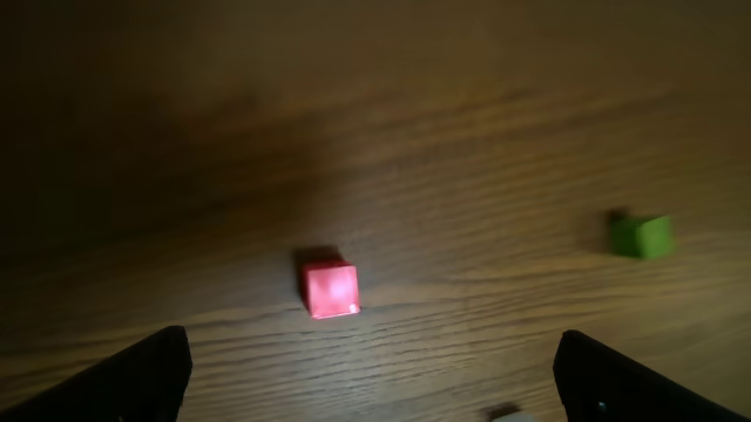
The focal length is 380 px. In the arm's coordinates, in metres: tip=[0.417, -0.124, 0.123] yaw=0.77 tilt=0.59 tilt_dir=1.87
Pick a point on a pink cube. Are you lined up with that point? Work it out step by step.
Pink cube: at (329, 288)
Going straight down, the gripper lands at: (312, 289)
Offset right in the image ≈ 0.009 m
Offset up in the image ≈ 0.001 m
Image right, in the arm's axes = (cos(yaw), sin(yaw)) = (cos(0.77), sin(0.77)) = (0.718, 0.696)
Image up, in the arm's axes = (-sin(yaw), cos(yaw)) = (-0.696, 0.718)
Move = offset right * image right + offset up * image up = 0.009 * (0.718, 0.696) + 0.001 * (-0.696, 0.718) = (0.006, 0.007) m
Target = tip + move = (0.417, -0.124) + (0.006, 0.007) = (0.423, -0.117) m
Distance to move = sqrt(0.006^2 + 0.007^2) = 0.009 m
Lined up (within 0.02 m)? 0.009 < 0.02, so yes
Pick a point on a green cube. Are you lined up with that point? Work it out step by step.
Green cube: at (640, 235)
Going straight down, the gripper lands at: (312, 289)
Offset right in the image ≈ 0.229 m
Offset up in the image ≈ 0.036 m
Image right, in the arm's axes = (cos(yaw), sin(yaw)) = (cos(0.77), sin(0.77)) = (0.718, 0.696)
Image up, in the arm's axes = (-sin(yaw), cos(yaw)) = (-0.696, 0.718)
Move = offset right * image right + offset up * image up = 0.229 * (0.718, 0.696) + 0.036 * (-0.696, 0.718) = (0.139, 0.185) m
Target = tip + move = (0.417, -0.124) + (0.139, 0.185) = (0.556, 0.061) m
Distance to move = sqrt(0.139^2 + 0.185^2) = 0.231 m
Lined up (within 0.02 m)? 0.231 >= 0.02, so no
